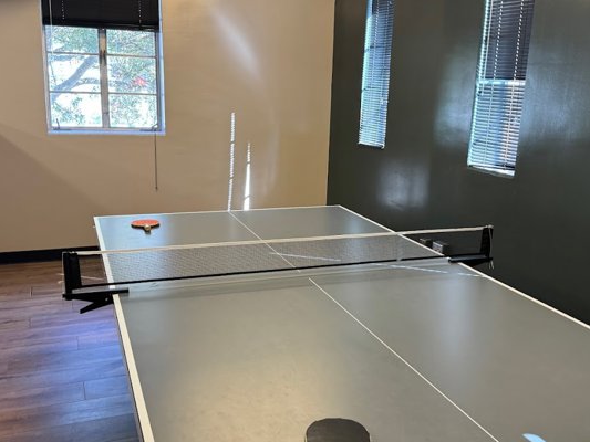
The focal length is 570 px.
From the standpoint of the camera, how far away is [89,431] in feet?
8.09

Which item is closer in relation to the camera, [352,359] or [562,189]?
[352,359]

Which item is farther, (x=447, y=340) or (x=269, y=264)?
(x=269, y=264)

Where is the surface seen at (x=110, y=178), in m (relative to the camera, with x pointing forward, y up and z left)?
(4.99, 0.37, 1.60)

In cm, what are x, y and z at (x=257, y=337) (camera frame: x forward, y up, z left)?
(163, -33, 11)

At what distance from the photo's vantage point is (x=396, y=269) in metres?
2.33

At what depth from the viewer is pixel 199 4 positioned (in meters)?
4.93

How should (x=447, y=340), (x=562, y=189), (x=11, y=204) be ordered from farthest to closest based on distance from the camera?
1. (x=11, y=204)
2. (x=562, y=189)
3. (x=447, y=340)

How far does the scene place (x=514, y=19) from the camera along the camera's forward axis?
3187 millimetres

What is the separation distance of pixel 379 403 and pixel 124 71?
4.37 metres

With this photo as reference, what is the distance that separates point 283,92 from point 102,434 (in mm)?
3696

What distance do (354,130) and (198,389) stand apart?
4.00m

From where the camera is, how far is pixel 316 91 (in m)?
5.47

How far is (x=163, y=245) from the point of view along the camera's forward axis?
2.56 meters

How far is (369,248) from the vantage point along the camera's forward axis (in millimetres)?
2625

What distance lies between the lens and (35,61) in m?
4.59

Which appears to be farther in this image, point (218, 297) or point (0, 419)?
point (0, 419)

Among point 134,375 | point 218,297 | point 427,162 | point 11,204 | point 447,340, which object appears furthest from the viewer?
point 11,204

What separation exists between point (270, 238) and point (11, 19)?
3150 millimetres

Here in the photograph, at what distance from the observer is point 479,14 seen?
342cm

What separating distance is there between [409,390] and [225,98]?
13.9 ft

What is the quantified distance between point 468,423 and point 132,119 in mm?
4466

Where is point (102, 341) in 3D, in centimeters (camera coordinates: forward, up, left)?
(336, -71, 112)
